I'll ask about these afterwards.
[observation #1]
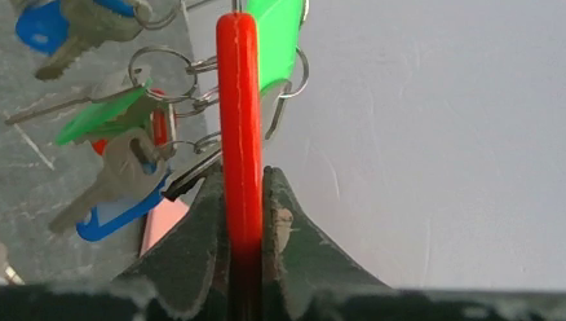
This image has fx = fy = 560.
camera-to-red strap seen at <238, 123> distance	9.1 cm
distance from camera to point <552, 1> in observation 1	74.1 cm
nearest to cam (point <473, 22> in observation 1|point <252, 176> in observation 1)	Point <252, 176> in observation 1
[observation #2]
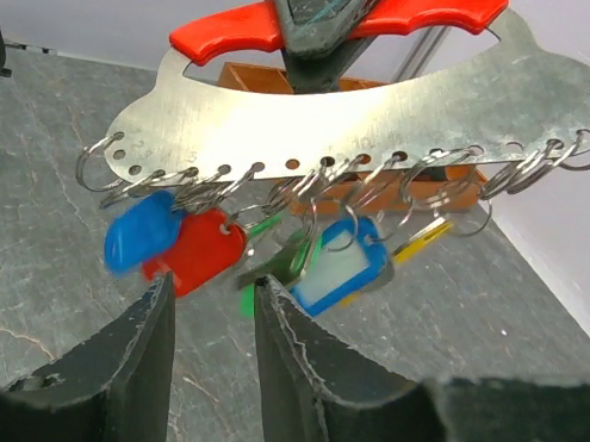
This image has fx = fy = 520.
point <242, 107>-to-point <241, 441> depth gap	22.4 cm
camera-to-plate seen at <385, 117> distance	15.7 cm
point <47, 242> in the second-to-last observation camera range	46.8 cm
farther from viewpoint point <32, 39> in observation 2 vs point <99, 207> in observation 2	Point <32, 39> in observation 2
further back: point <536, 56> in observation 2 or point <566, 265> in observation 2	Point <566, 265> in observation 2
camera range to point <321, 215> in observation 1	80.9 cm
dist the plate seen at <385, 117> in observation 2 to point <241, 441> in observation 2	31.1 cm
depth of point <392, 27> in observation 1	81.1 cm
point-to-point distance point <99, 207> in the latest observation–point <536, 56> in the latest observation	41.9 cm
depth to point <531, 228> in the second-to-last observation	71.8 cm
